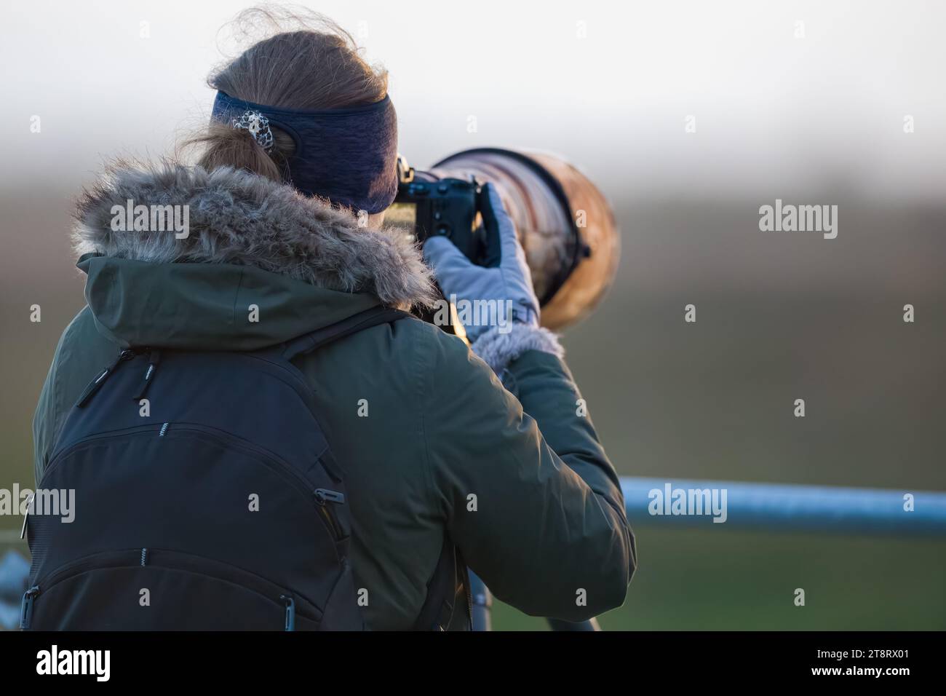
Which is closer to the camera if you compare the black backpack and the grey glove at (492,290)?
The black backpack
From the camera, how far is the navy headband? (Unit: feet)
Around 4.4 feet
Please check if the photographer's width goes beyond 1 foot. True or false?
True
